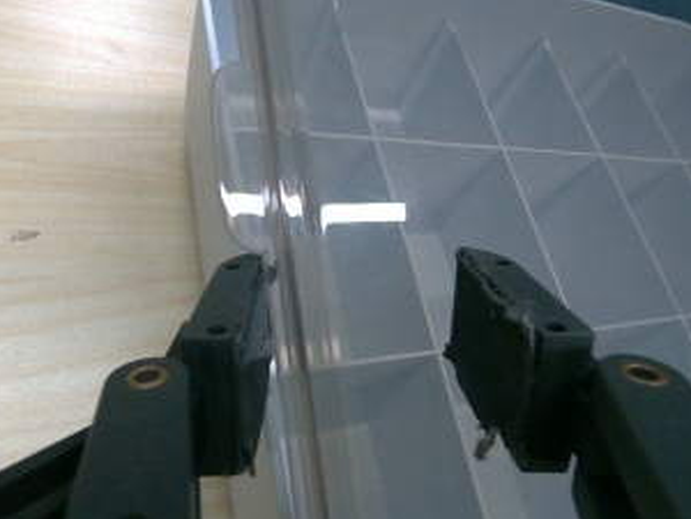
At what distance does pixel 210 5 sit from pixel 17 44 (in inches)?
4.48

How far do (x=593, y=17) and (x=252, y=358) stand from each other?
26.8 cm

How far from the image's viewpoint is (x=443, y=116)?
0.22 m

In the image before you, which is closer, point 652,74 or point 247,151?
point 247,151

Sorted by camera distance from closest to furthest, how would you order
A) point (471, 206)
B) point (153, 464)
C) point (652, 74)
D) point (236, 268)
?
point (153, 464), point (236, 268), point (471, 206), point (652, 74)

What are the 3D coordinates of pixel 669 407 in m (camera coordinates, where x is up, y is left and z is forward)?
(-0.018, -0.039, 0.062)

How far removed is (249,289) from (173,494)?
0.134ft

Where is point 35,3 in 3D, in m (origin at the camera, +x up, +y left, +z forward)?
(0.114, 0.138, 0.213)

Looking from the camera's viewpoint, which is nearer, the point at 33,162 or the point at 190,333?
the point at 190,333

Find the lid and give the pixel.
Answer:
(549, 208)

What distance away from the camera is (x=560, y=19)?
249 millimetres

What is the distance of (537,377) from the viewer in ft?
0.24

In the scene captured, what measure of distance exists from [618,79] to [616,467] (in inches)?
9.98

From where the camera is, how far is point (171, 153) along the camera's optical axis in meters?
0.21

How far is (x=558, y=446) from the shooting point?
0.08 metres

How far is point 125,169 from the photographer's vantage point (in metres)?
0.20

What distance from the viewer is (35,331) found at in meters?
0.16

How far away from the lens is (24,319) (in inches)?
6.40
